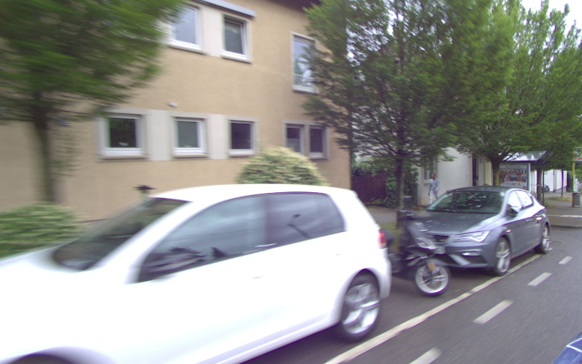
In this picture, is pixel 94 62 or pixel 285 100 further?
pixel 285 100

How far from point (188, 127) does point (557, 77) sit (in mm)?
11988

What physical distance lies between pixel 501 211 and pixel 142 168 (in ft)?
25.1

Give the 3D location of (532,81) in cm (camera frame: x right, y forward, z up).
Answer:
(921, 1295, 370)

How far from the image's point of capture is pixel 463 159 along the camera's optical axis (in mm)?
20665

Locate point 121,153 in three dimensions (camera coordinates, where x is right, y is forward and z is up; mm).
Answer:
(-3830, 7893, 613)

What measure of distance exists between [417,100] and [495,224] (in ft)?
10.2

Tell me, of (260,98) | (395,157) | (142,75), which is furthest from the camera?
(260,98)

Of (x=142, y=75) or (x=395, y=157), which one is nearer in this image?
(x=142, y=75)

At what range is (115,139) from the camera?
1035 centimetres

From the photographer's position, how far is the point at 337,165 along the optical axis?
12.8 meters

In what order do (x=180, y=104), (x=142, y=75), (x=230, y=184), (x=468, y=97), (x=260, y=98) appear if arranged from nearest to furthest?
(x=230, y=184) → (x=142, y=75) → (x=468, y=97) → (x=180, y=104) → (x=260, y=98)

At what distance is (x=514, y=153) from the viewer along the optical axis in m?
13.7

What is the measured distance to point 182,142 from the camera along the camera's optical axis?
1054cm

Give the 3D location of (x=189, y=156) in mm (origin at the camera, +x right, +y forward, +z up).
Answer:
(-2636, 8990, 633)

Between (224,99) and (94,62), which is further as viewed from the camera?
(224,99)

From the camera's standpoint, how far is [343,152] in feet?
42.4

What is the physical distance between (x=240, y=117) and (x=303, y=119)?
2.45m

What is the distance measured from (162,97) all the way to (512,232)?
795 centimetres

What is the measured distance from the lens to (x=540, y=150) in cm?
1833

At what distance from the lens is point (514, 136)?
12.2 meters

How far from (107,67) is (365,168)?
14.1 meters

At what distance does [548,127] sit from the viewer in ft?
44.9
